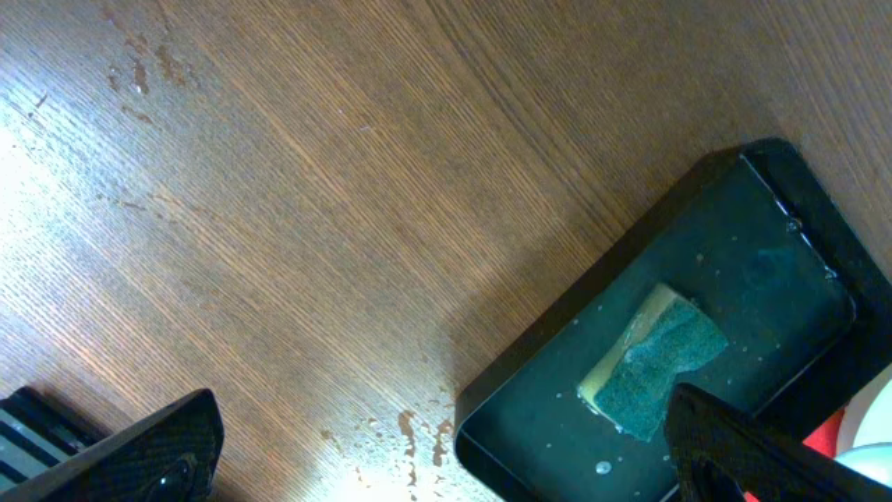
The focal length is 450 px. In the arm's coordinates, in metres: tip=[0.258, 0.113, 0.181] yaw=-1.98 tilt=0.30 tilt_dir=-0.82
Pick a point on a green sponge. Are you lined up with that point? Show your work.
Green sponge: at (655, 361)
Going straight down, the gripper lands at: (408, 250)
Error right in the picture ≈ 0.158 m
Error up in the picture ≈ -0.071 m
Picture right, in the arm's axes = (cos(yaw), sin(yaw)) = (cos(-1.98), sin(-1.98)) = (-0.398, -0.917)
Picture up, in the arm's axes = (-sin(yaw), cos(yaw)) = (0.917, -0.398)
Move = error right × picture right + error up × picture up = 0.158 × (-0.398, -0.917) + (-0.071) × (0.917, -0.398) = (-0.128, -0.117) m
Goal = tip + move = (0.258, 0.113) + (-0.128, -0.117) = (0.130, -0.004) m
Distance to move = √((-0.128)² + (-0.117)²) = 0.173 m
Lined up (within 0.02 m)? 0.173 ≥ 0.02, so no
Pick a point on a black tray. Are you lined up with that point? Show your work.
Black tray: at (760, 225)
Going straight down, the gripper lands at: (408, 250)
Error right in the picture ≈ 0.239 m
Error up in the picture ≈ 0.015 m
Picture right, in the arm's axes = (cos(yaw), sin(yaw)) = (cos(-1.98), sin(-1.98)) = (-0.398, -0.917)
Picture up, in the arm's axes = (-sin(yaw), cos(yaw)) = (0.917, -0.398)
Move = error right × picture right + error up × picture up = 0.239 × (-0.398, -0.917) + 0.015 × (0.917, -0.398) = (-0.081, -0.225) m
Goal = tip + move = (0.258, 0.113) + (-0.081, -0.225) = (0.177, -0.112) m
Distance to move = √((-0.081)² + (-0.225)²) = 0.239 m
Lined up (within 0.02 m)? 0.239 ≥ 0.02, so no
